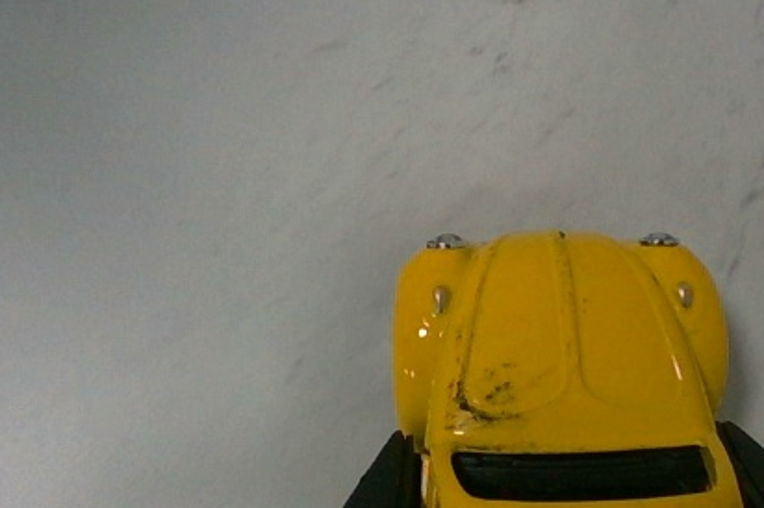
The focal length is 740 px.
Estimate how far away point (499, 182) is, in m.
0.13
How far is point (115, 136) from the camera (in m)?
0.13
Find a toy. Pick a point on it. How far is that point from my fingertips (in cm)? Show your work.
Where the fingertips would meet: at (529, 452), depth ≈ 10.0 cm
Toy: at (568, 466), depth ≈ 8.4 cm
Forward = object depth − fingertip depth = 8.4 − 10.0 = -1.6 cm
Right of the fingertips ≈ 0.3 cm
Down from the fingertips ≈ -0.2 cm
Straight-line distance = √(forward² + right² + down²) = √((-1.6)² + 0.3² + (-0.2)²) = 1.6 cm
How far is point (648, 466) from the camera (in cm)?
8.4
